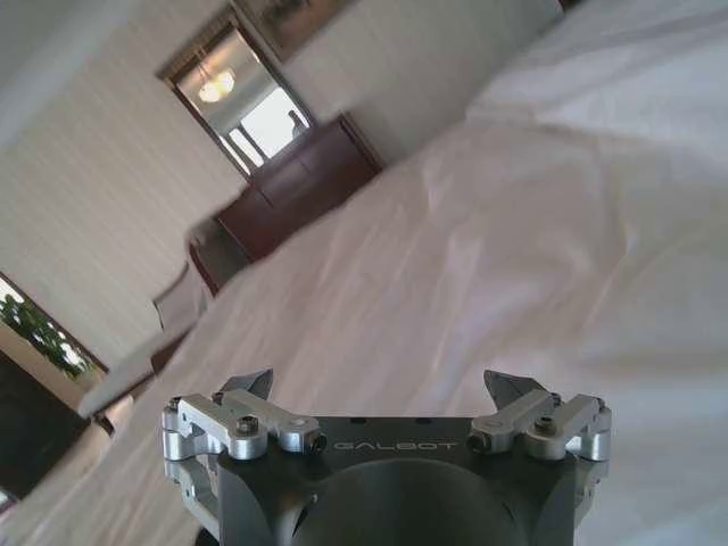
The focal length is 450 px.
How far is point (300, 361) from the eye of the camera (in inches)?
25.20

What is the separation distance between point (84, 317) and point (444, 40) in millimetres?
3784

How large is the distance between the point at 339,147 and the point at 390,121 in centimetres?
60.0

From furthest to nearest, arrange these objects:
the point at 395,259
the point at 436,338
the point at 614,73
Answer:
the point at 395,259, the point at 614,73, the point at 436,338

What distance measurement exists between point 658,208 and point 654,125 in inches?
6.07

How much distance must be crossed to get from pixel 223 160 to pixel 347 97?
1062 millimetres

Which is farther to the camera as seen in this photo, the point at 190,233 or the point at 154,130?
the point at 154,130

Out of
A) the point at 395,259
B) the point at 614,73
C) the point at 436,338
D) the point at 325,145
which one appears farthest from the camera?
the point at 325,145

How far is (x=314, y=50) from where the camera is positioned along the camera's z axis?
3.097m

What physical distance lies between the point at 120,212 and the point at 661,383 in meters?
4.005

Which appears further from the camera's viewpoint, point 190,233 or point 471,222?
point 190,233

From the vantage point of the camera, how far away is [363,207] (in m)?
1.231

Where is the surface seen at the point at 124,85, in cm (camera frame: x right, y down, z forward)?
(-171.0, -140.1, 323.4)

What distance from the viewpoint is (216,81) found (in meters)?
3.167

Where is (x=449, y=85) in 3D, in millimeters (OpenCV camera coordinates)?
(652, -1360, 3153)

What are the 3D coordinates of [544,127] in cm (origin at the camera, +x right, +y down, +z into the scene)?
(34.2, -27.4, 81.4)

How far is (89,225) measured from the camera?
12.010 ft

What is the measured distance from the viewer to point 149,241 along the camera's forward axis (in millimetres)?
3697

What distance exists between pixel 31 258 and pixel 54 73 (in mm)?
1566

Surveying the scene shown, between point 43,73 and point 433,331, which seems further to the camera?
point 43,73

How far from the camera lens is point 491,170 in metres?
0.750

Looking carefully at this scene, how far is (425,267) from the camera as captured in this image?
621 millimetres

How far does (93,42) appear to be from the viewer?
3.129 meters
